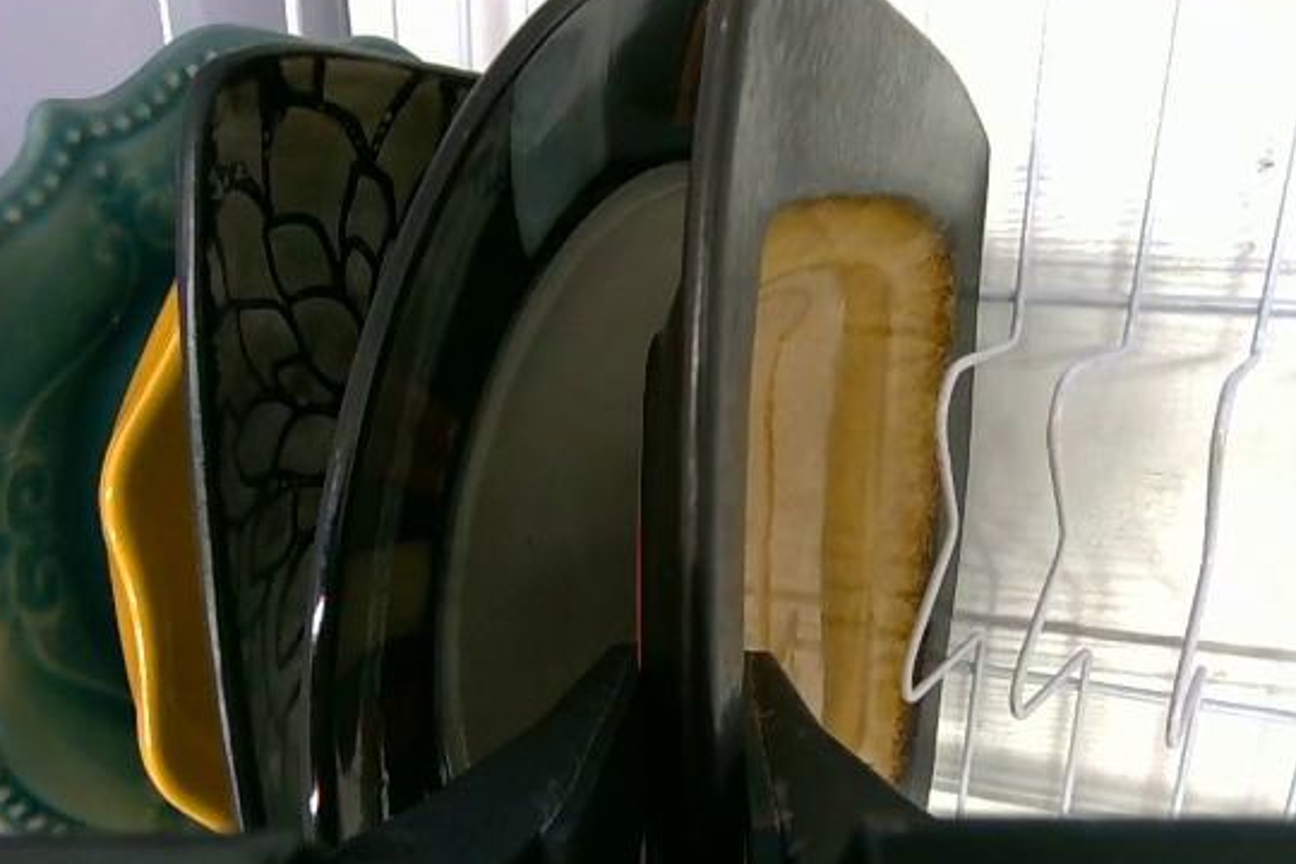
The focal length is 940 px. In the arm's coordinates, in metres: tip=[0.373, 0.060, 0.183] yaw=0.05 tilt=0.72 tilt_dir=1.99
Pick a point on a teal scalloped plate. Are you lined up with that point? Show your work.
Teal scalloped plate: pixel (32, 447)
Where the gripper would land if lowered vertically: (805, 562)
Gap right in the picture ~ -0.121 m
Gap up in the picture ~ 0.032 m
Picture right, in the arm's axes = (cos(yaw), sin(yaw)) = (cos(0.05), sin(0.05)) = (0.999, 0.050)
Picture up, in the arm's axes = (-sin(yaw), cos(yaw)) = (-0.050, 0.999)
Move = gap right * picture right + gap up * picture up = -0.121 * (0.999, 0.050) + 0.032 * (-0.050, 0.999) = (-0.122, 0.026) m
Goal = tip + move = (0.373, 0.060) + (-0.122, 0.026) = (0.251, 0.086) m
Distance to move = sqrt((-0.122)**2 + 0.026**2) = 0.125 m
Lined up (within 0.02 m)? 0.125 >= 0.02, so no
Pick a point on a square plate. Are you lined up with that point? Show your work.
Square plate: pixel (850, 447)
Where the gripper would land if lowered vertically: (805, 562)
Gap right in the picture ~ 0.008 m
Gap up in the picture ~ 0.027 m
Picture right, in the arm's axes = (cos(yaw), sin(yaw)) = (cos(0.05), sin(0.05)) = (0.999, 0.050)
Picture up, in the arm's axes = (-sin(yaw), cos(yaw)) = (-0.050, 0.999)
Move = gap right * picture right + gap up * picture up = 0.008 * (0.999, 0.050) + 0.027 * (-0.050, 0.999) = (0.007, 0.027) m
Goal = tip + move = (0.373, 0.060) + (0.007, 0.027) = (0.380, 0.087) m
Distance to move = sqrt(0.007**2 + 0.027**2) = 0.028 m
Lined up (within 0.02 m)? 0.028 >= 0.02, so no
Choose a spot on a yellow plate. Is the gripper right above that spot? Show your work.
Yellow plate: pixel (152, 594)
Where the gripper would land if lowered vertically: (805, 562)
Gap right in the picture ~ -0.085 m
Gap up in the picture ~ 0.010 m, ignoring height (the point only appears below the landing spot because of the viewpoint)
Picture right, in the arm's axes = (cos(yaw), sin(yaw)) = (cos(0.05), sin(0.05)) = (0.999, 0.050)
Picture up, in the arm's axes = (-sin(yaw), cos(yaw)) = (-0.050, 0.999)
Move = gap right * picture right + gap up * picture up = -0.085 * (0.999, 0.050) + 0.010 * (-0.050, 0.999) = (-0.085, 0.006) m
Goal = tip + move = (0.373, 0.060) + (-0.085, 0.006) = (0.288, 0.066) m
Distance to move = sqrt((-0.085)**2 + 0.006**2) = 0.085 m
Lined up (within 0.02 m)? 0.085 >= 0.02, so no
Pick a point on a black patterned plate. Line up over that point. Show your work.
Black patterned plate: pixel (284, 330)
Where the gripper would land if lowered vertically: (805, 562)
Gap right in the picture ~ -0.047 m
Gap up in the picture ~ 0.051 m
Picture right, in the arm's axes = (cos(yaw), sin(yaw)) = (cos(0.05), sin(0.05)) = (0.999, 0.050)
Picture up, in the arm's axes = (-sin(yaw), cos(yaw)) = (-0.050, 0.999)
Move = gap right * picture right + gap up * picture up = -0.047 * (0.999, 0.050) + 0.051 * (-0.050, 0.999) = (-0.050, 0.049) m
Goal = tip + move = (0.373, 0.060) + (-0.050, 0.049) = (0.323, 0.109) m
Distance to move = sqrt((-0.050)**2 + 0.049**2) = 0.070 m
Lined up to begin with (within 0.02 m)? 0.070 >= 0.02, so no
